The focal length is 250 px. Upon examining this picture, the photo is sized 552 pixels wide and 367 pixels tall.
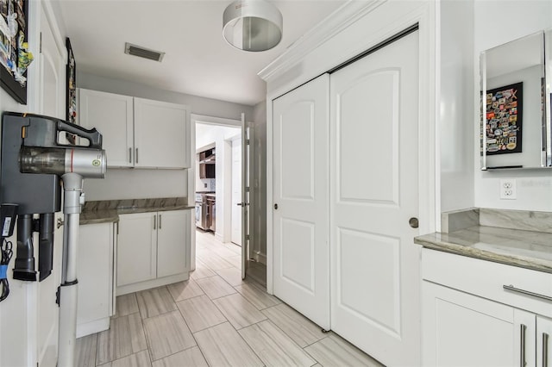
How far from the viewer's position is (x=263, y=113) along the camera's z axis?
4051 mm

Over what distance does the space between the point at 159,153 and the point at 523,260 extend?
3.27 m

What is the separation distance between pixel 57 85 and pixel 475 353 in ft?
9.30

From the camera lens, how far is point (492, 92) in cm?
150

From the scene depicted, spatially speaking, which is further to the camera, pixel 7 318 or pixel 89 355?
pixel 89 355

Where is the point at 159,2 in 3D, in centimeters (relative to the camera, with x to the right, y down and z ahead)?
(-84, -130, 179)

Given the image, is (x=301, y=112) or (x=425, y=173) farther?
(x=301, y=112)

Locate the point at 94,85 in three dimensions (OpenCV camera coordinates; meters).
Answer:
(-2.18, -1.18, 3.00)

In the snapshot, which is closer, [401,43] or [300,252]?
[401,43]

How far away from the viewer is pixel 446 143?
137 centimetres

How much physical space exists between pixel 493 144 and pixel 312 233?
1.38 m

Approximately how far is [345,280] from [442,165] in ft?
3.47

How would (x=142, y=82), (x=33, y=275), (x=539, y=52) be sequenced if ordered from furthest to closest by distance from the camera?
(x=142, y=82) > (x=539, y=52) > (x=33, y=275)

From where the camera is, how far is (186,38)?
224 centimetres

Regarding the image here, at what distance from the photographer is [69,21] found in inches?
78.5

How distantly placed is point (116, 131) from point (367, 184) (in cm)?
275

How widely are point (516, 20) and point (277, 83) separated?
1.79 metres

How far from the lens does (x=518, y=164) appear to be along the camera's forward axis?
55.6 inches

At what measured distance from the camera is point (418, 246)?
4.67 feet

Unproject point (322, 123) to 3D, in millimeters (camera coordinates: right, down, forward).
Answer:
(379, -492, 2049)

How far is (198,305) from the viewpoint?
2.49 meters

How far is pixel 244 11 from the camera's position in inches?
61.7

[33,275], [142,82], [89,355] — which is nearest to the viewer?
[33,275]
